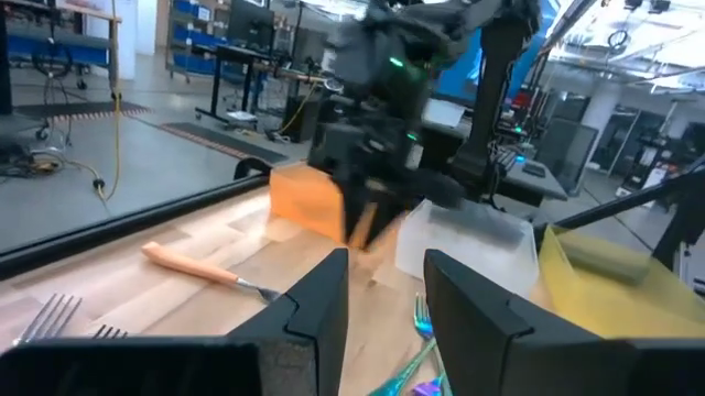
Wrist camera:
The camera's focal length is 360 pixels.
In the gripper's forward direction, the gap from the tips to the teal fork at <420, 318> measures 24.0 cm.
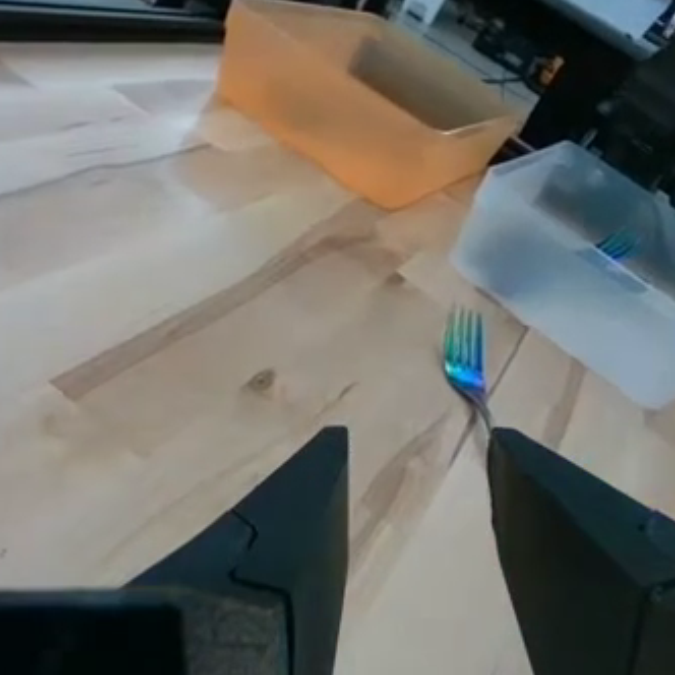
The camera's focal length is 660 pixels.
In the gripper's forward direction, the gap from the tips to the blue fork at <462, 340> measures 25.2 cm.
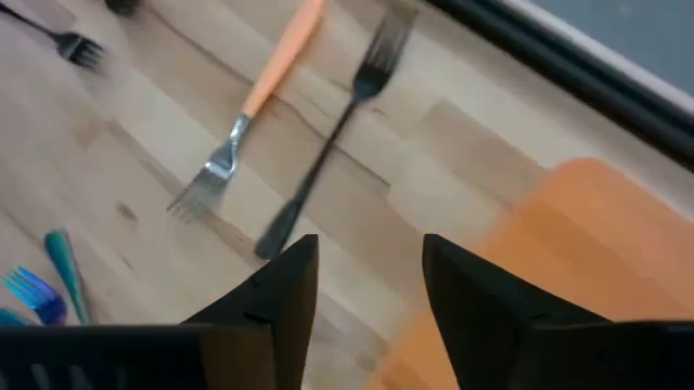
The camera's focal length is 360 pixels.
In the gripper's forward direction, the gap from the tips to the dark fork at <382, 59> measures 19.3 cm.
